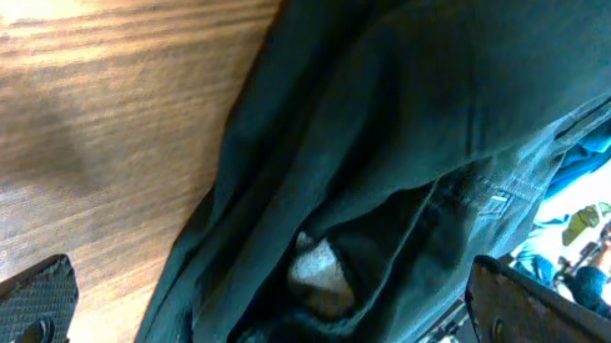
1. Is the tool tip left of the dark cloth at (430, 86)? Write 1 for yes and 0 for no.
1
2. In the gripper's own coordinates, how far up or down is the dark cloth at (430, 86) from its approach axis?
up: 3.6 centimetres
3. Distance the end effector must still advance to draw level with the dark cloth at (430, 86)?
3.1 centimetres
